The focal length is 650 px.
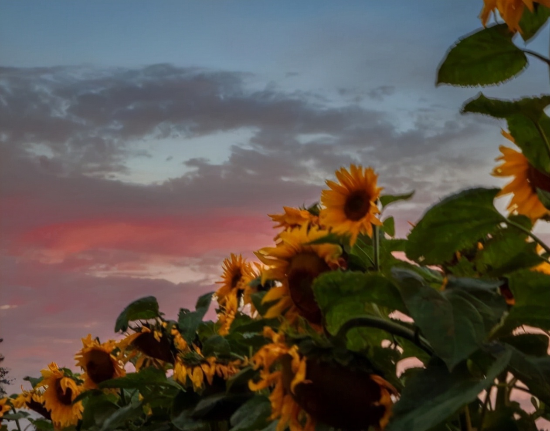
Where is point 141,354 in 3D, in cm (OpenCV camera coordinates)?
(-43, 45, 210)

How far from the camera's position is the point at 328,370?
86 centimetres

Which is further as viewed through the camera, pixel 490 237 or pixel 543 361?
pixel 490 237

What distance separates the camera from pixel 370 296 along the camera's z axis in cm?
85

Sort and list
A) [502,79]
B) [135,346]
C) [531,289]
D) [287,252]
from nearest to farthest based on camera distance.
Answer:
[531,289], [502,79], [287,252], [135,346]

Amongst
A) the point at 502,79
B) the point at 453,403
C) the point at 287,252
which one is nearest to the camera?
the point at 453,403

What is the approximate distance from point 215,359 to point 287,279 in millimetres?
613

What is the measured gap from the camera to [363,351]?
2.98 feet

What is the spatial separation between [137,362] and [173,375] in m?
0.32

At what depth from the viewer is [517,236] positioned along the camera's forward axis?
3.31 ft

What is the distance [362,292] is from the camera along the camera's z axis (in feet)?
2.73

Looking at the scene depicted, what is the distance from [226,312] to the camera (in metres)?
2.01

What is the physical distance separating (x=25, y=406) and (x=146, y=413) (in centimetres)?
142

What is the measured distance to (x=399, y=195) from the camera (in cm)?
129

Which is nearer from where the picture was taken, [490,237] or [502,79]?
[502,79]

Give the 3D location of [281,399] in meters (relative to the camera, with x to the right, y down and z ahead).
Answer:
(0.01, 0.26, 0.91)

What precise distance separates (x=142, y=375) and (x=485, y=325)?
1133 millimetres

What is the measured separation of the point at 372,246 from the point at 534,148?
1.49ft

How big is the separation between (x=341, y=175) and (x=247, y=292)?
1.31 ft

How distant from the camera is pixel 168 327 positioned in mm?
2006

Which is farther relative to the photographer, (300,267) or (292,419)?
(300,267)

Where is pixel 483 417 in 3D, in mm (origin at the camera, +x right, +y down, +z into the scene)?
(287, 278, 887)

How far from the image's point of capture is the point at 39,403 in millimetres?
3070
